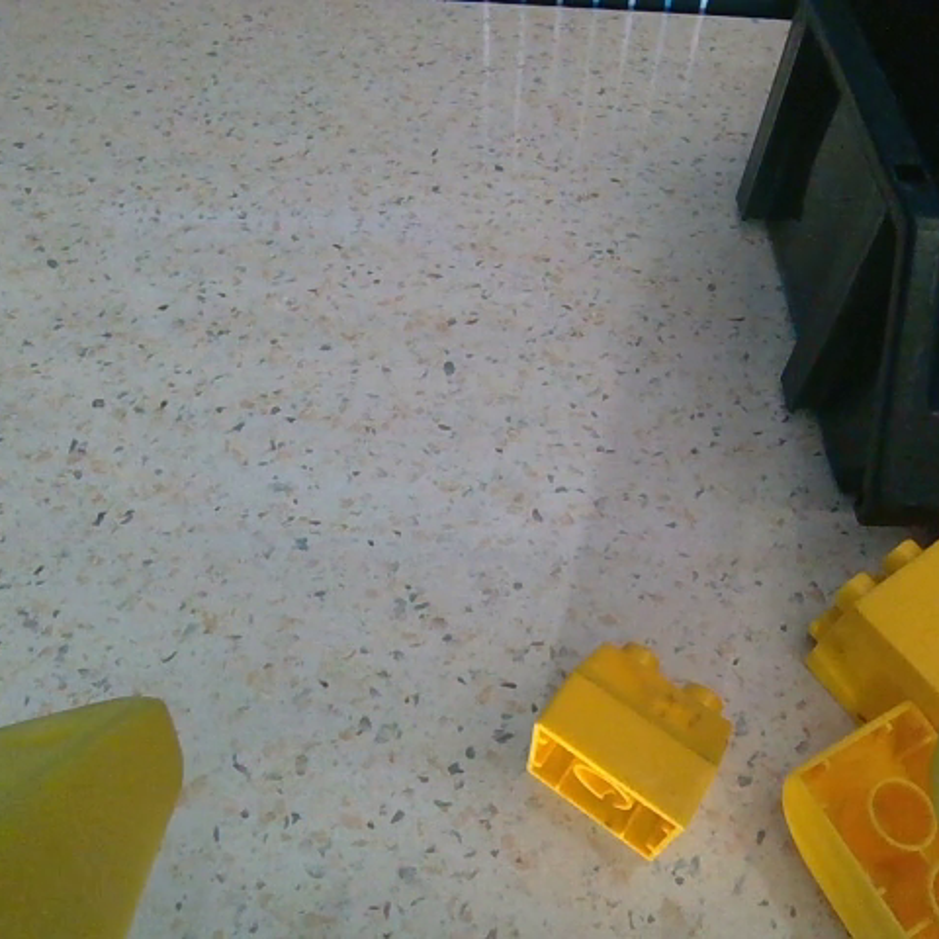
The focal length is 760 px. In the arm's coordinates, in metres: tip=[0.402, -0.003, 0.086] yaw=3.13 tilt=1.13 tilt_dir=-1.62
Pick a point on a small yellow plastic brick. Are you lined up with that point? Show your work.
Small yellow plastic brick: at (630, 744)
Where the gripper would land if it went straight down: (521, 865)
Gap right in the image ≈ 0.017 m
Gap up in the image ≈ 0.014 m
Image right, in the arm's axes = (cos(yaw), sin(yaw)) = (cos(3.13), sin(3.13)) = (-1.000, 0.012)
Image up, in the arm's axes = (-sin(yaw), cos(yaw)) = (-0.012, -1.000)
Move = gap right × image right + gap up × image up = 0.017 × (-1.000, 0.012) + 0.014 × (-0.012, -1.000) = (-0.017, -0.014) m
Target = tip + move = (0.402, -0.003) + (-0.017, -0.014) = (0.385, -0.017) m
Distance to move = √((-0.017)² + (-0.014)²) = 0.022 m
Lined up (within 0.02 m)? 0.022 ≥ 0.02, so no
